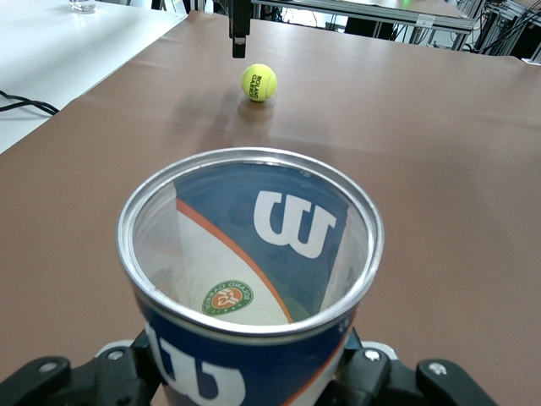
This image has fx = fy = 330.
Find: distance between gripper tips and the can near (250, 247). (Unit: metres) About 0.043 metres
